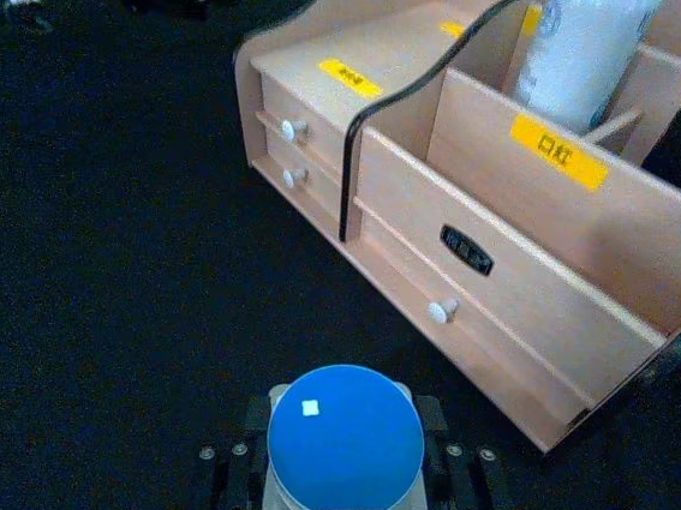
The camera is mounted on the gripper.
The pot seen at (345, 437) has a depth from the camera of 14.1 centimeters.
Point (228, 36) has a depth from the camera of 50.6 centimeters.
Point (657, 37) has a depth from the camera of 27.2 centimeters.
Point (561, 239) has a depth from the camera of 24.5 centimeters.
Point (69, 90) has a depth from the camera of 42.1 centimeters.
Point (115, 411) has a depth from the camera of 23.2 centimeters.
